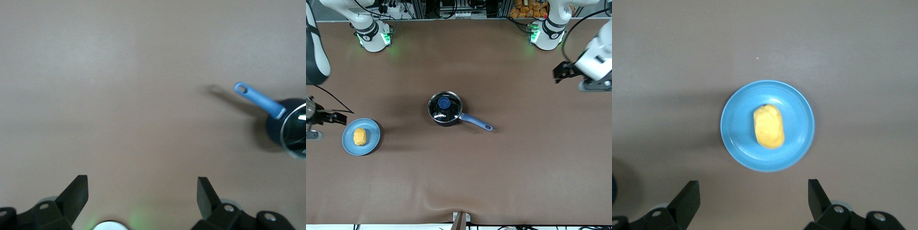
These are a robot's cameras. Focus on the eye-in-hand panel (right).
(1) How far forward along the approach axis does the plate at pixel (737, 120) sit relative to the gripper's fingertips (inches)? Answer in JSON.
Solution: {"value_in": 9.5}
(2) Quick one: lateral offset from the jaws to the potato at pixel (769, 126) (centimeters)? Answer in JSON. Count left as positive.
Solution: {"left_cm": -1.9}
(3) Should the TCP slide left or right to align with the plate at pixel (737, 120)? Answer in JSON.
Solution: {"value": "left"}
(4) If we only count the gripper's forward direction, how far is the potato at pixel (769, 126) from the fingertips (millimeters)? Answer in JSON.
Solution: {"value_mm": 201}
